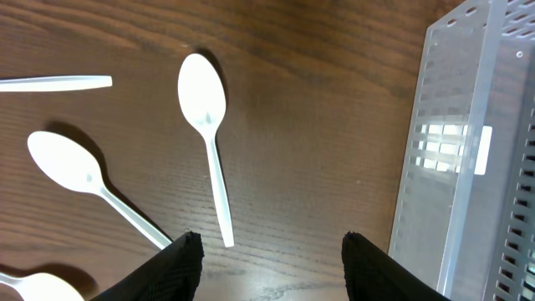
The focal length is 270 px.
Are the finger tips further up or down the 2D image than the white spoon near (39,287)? The finger tips are further up in the 2D image.
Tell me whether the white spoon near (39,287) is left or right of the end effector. That's left.
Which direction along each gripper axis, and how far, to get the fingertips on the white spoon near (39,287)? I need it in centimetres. Shift 20.4 cm left, 14.1 cm down and 9.0 cm forward.
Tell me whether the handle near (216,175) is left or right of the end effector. That's left.
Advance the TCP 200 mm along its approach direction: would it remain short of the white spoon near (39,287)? no
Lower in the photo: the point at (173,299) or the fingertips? The point at (173,299) is lower in the photo.
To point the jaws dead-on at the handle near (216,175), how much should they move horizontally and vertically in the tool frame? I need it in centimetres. To line the gripper up with the handle near (216,175) in its own frame, it should move 4.7 cm left and 5.3 cm down.
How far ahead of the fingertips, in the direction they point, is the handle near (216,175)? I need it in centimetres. Around 13.6 cm forward.
